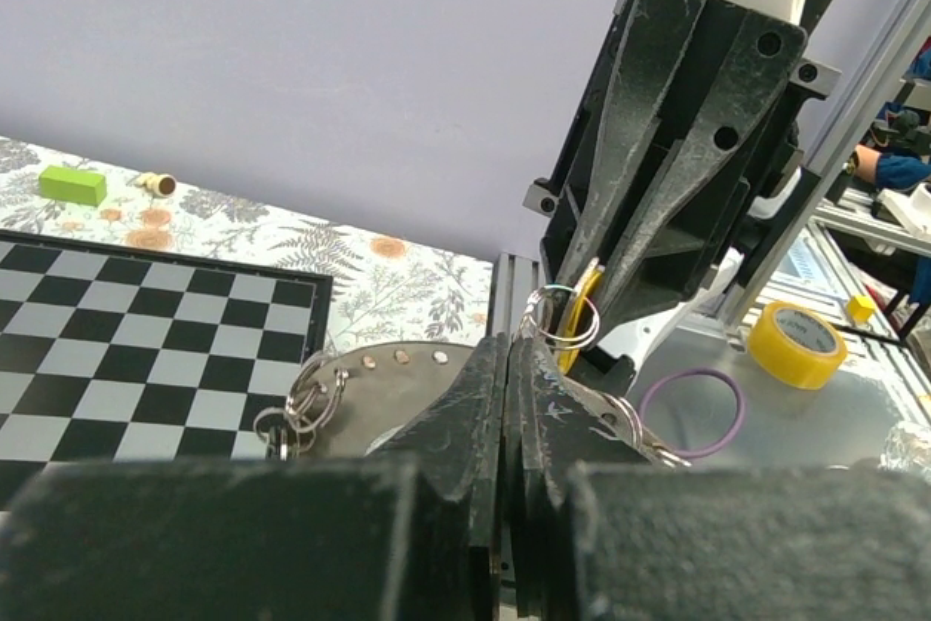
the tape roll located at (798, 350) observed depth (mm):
728
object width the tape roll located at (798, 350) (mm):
101
